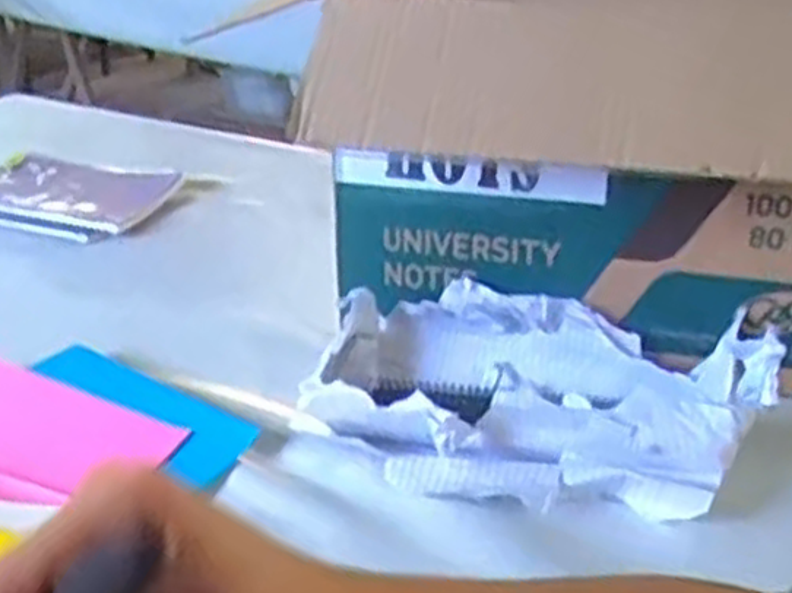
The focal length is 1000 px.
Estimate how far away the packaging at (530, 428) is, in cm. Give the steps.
Edge pixels: (326, 349), (778, 402)
Actual size ≈ 32.4 cm
Size in the image = √((778 - 326)² + (402 - 349)²) = 455 px
Distance from the camera = focal length × actual size / size in the image = 1000 × 32.4 / 455 = 71.2 cm
